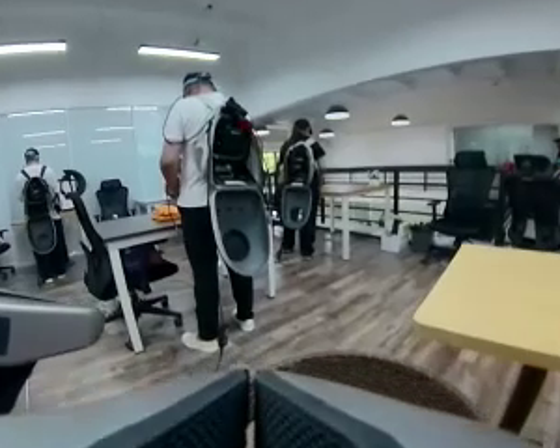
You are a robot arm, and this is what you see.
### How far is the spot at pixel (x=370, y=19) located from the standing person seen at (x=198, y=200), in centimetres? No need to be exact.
about 331 cm

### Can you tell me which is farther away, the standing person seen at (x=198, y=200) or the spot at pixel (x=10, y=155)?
the spot at pixel (x=10, y=155)

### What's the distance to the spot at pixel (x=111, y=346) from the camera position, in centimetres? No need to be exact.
about 154 cm

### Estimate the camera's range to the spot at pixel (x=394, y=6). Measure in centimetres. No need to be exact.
about 277 cm

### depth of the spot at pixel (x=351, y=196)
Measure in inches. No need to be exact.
about 111 in

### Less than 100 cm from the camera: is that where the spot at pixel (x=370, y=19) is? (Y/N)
N

